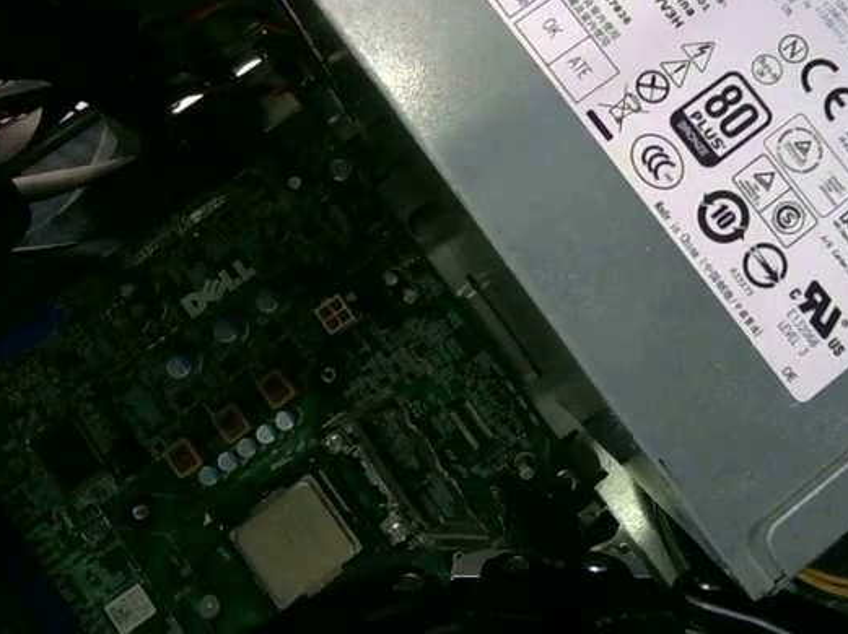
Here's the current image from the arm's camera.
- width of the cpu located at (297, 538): 1.3 inches
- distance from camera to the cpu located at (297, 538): 8.2 inches
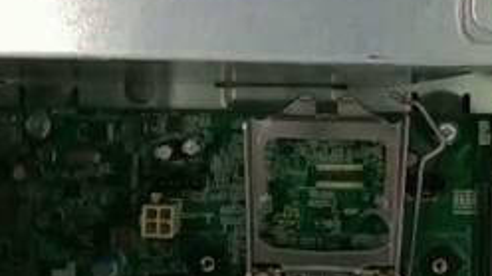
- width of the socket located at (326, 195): 2.0 inches
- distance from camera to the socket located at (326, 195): 10.1 inches
